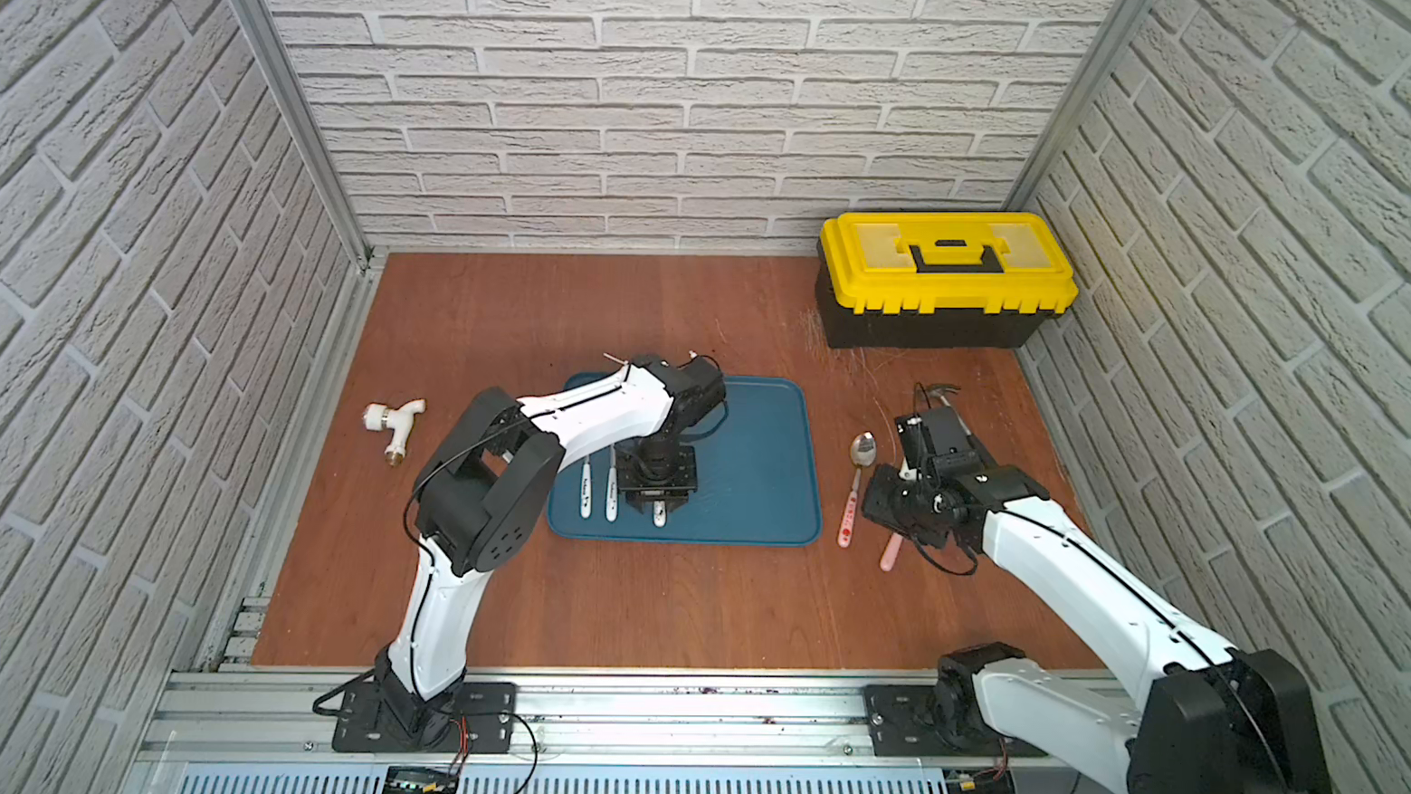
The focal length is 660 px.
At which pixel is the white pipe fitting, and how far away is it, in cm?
(376, 416), 97.3 cm
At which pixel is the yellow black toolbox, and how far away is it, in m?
(889, 279), 0.972 m
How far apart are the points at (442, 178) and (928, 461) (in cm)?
88.8
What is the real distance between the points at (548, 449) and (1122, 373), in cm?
84.7
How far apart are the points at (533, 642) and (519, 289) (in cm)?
59.0
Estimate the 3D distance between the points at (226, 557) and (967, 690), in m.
0.921
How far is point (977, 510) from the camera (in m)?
0.595
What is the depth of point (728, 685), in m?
0.788
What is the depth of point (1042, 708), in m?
0.569
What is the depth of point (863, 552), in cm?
88.6
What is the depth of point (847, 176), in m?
1.138
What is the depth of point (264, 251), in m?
0.958
